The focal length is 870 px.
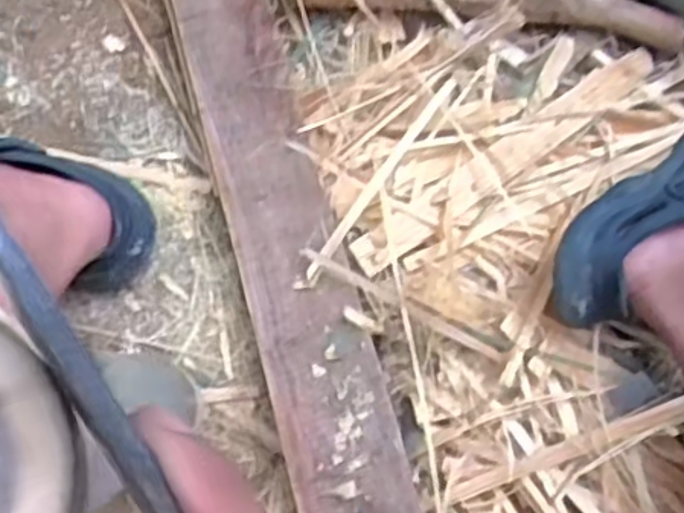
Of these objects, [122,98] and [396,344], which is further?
[122,98]

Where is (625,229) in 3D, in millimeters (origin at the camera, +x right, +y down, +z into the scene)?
(194, -19, 612)

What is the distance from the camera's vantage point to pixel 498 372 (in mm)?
651

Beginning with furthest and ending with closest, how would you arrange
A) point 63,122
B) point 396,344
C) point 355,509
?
point 63,122, point 396,344, point 355,509

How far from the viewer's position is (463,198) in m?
0.708

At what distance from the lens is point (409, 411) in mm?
662

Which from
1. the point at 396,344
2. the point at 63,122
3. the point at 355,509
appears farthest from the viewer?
the point at 63,122

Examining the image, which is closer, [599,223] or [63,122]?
[599,223]

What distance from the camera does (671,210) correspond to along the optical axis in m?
0.611

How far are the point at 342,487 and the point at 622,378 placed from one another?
0.217 m

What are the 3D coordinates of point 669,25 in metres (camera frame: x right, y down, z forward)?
(0.290, -0.206, 0.790)

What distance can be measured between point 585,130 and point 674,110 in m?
0.085

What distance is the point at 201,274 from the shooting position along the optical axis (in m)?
0.710

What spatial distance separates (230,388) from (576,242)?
28.1 centimetres

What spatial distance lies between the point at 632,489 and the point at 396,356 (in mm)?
188

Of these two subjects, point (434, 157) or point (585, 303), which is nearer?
point (585, 303)

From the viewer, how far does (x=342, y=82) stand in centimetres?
76.8

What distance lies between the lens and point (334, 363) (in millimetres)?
651

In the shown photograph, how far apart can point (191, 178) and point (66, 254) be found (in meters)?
0.151

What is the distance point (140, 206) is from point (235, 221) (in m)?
0.076

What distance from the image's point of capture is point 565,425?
63.4cm

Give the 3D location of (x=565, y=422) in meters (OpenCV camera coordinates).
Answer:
(0.159, 0.118, 0.634)

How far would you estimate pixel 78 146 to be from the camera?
2.443 feet
